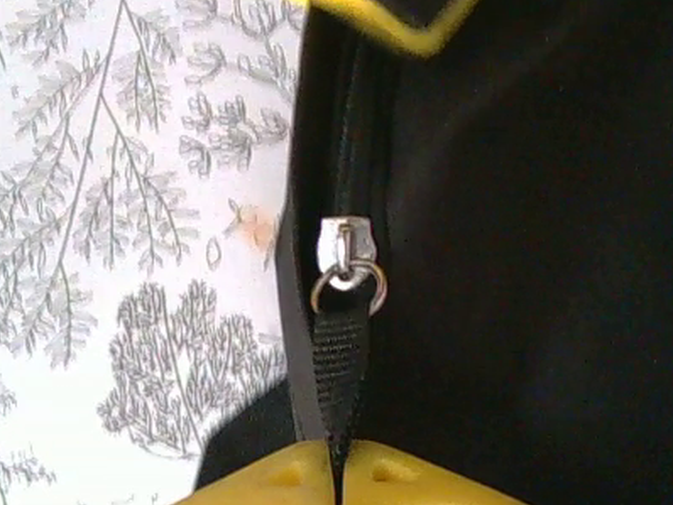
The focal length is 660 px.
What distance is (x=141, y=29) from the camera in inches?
9.42

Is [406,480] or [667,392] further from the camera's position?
[667,392]

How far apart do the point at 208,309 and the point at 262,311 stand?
17 mm

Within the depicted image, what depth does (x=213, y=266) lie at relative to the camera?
215mm

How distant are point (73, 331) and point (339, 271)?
130 mm

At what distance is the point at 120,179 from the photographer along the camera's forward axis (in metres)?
0.222

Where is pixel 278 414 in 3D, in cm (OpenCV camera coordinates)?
(-1.7, 4.8, 19.9)

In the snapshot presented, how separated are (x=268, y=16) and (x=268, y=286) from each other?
0.103 meters

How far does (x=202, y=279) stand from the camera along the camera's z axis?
0.213 meters

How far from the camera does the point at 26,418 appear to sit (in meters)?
0.199

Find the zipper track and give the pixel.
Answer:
(349,107)

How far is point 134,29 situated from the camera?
0.784 ft

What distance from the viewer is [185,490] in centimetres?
19.5

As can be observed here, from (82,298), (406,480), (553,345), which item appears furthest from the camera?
(82,298)

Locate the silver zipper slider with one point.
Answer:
(344, 250)

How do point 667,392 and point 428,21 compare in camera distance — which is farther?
point 667,392

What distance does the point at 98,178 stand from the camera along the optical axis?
0.728 ft

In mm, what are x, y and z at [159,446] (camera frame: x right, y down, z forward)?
(-53, 58, 198)

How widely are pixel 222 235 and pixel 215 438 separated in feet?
0.210
